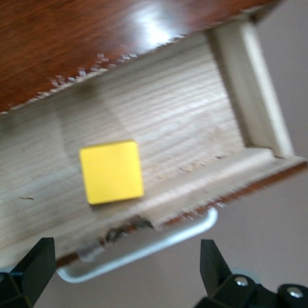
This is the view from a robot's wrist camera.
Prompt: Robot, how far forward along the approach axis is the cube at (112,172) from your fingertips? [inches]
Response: 2.3

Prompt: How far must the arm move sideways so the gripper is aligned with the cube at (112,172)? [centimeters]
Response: left by 1.9

